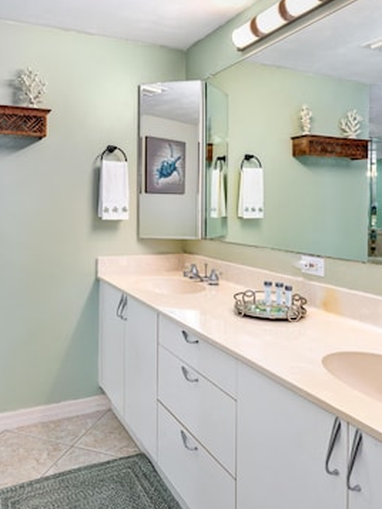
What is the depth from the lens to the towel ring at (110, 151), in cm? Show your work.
Edge pixels: (97, 157), (127, 159)
True span across the line of sight ≈ 18.5 cm
Span in pixels = √((127 - 97)² + (159 - 157)²) = 30 px
Focal length ≈ 420 px
Distance from the camera = focal length × true span / span in pixels = 420 × 18.5 / 30 = 259.0 cm
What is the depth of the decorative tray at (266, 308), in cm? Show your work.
Edge pixels: (234, 303), (306, 309)
True span across the line of sight ≈ 28.1 cm
Span in pixels = √((306 - 234)² + (309 - 303)²) = 72 px
Distance from the camera = focal length × true span / span in pixels = 420 × 28.1 / 72 = 163.9 cm
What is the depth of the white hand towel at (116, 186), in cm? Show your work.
Edge pixels: (114, 160), (113, 220)
True span across the line of sight ≈ 36.0 cm
Span in pixels = √((114 - 113)² + (220 - 160)²) = 60 px
Distance from the camera = focal length × true span / span in pixels = 420 × 36.0 / 60 = 252.0 cm
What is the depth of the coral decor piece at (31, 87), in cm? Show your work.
Edge pixels: (29, 67), (29, 107)
True span across the line of sight ≈ 22.0 cm
Span in pixels = 107 - 67 = 40 px
Distance from the camera = focal length × true span / span in pixels = 420 × 22.0 / 40 = 231.0 cm
